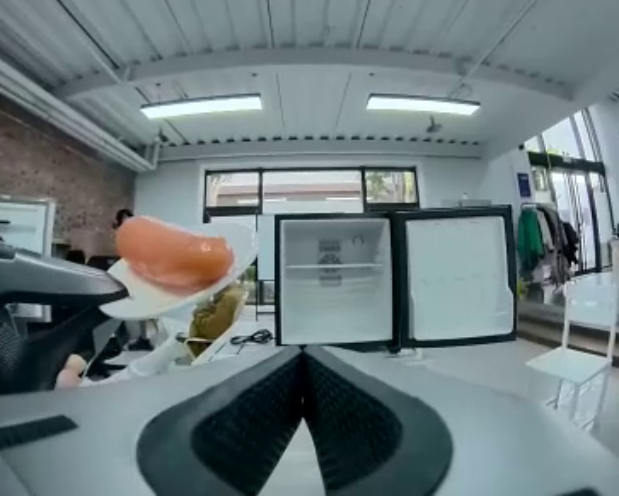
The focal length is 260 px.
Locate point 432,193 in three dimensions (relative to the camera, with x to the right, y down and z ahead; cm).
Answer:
(192.4, -82.6, 375.7)

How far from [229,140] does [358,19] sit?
8.664 ft

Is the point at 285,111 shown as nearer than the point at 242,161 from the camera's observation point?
Yes

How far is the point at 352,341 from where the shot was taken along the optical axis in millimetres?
837

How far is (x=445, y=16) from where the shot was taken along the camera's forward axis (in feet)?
4.56

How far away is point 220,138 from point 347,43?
240.3 cm

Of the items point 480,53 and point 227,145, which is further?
point 227,145

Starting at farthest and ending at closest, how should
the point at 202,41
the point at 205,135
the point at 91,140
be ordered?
the point at 205,135 > the point at 91,140 > the point at 202,41

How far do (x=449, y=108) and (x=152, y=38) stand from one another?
274.4 centimetres

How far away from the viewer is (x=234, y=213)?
3967mm

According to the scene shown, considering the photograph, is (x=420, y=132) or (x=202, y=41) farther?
(x=420, y=132)

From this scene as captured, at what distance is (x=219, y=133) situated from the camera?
3.34m

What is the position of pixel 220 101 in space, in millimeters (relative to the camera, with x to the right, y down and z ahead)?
(-787, -1290, 1991)

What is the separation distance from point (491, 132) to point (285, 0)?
3.57m

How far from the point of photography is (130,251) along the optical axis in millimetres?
187

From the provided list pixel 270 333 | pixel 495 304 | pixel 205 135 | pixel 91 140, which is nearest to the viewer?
pixel 495 304

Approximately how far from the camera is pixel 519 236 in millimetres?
3345

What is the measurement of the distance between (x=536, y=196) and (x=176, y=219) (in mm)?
5998

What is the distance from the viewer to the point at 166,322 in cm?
209.9

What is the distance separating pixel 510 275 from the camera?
71.0cm

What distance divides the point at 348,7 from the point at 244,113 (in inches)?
71.74

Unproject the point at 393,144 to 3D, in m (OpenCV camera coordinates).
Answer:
(1.311, -1.598, 3.707)

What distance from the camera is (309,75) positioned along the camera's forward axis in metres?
2.19
